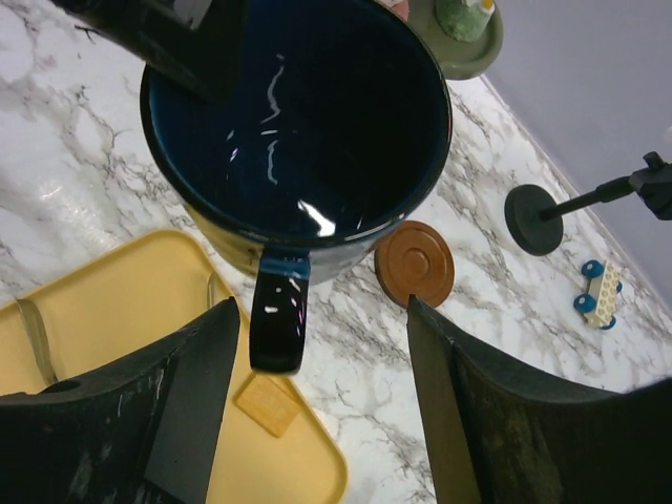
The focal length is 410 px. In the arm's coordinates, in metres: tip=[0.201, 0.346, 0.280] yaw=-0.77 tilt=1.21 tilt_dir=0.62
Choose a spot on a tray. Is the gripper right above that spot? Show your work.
Tray: at (137, 294)
Where the gripper would land: (208, 354)
Offset right in the picture ≈ -0.066 m
Offset up in the picture ≈ 0.050 m
Picture right, in the arm's axes = (cos(yaw), sin(yaw)) = (cos(-0.77), sin(-0.77)) = (0.718, -0.696)
Picture up, in the arm's axes = (-sin(yaw), cos(yaw)) = (0.696, 0.718)
Move = offset right × picture right + offset up × picture up = -0.066 × (0.718, -0.696) + 0.050 × (0.696, 0.718) = (-0.013, 0.082) m
Goal = tip + move = (0.201, 0.346) + (-0.013, 0.082) = (0.188, 0.428) m
Length of the move = √((-0.013)² + 0.082²) = 0.083 m
Lined up (within 0.02 m)? 0.083 ≥ 0.02, so no
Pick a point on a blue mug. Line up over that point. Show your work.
Blue mug: at (295, 173)
Where the gripper would land: (208, 354)
Offset right in the picture ≈ -0.005 m (as if seen from straight overhead; perspective puts the point's pixel right of the landing spot)
Offset up in the picture ≈ 0.063 m
Picture right, in the arm's axes = (cos(yaw), sin(yaw)) = (cos(-0.77), sin(-0.77)) = (0.718, -0.696)
Picture up, in the arm's axes = (-sin(yaw), cos(yaw)) = (0.696, 0.718)
Move = offset right × picture right + offset up × picture up = -0.005 × (0.718, -0.696) + 0.063 × (0.696, 0.718) = (0.040, 0.049) m
Goal = tip + move = (0.201, 0.346) + (0.040, 0.049) = (0.241, 0.395) m
Length of the move = √(0.040² + 0.049²) = 0.063 m
Lined up to begin with (within 0.02 m)? 0.063 ≥ 0.02, so no
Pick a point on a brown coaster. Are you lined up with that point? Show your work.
Brown coaster: at (414, 257)
Where the gripper would land: (208, 354)
Offset right in the picture ≈ 0.229 m
Offset up in the picture ≈ 0.119 m
Picture right, in the arm's axes = (cos(yaw), sin(yaw)) = (cos(-0.77), sin(-0.77)) = (0.718, -0.696)
Picture up, in the arm's axes = (-sin(yaw), cos(yaw)) = (0.696, 0.718)
Move = offset right × picture right + offset up × picture up = 0.229 × (0.718, -0.696) + 0.119 × (0.696, 0.718) = (0.247, -0.074) m
Goal = tip + move = (0.201, 0.346) + (0.247, -0.074) = (0.448, 0.272) m
Length of the move = √(0.247² + (-0.074)²) = 0.258 m
Lined up (within 0.02 m)? 0.258 ≥ 0.02, so no
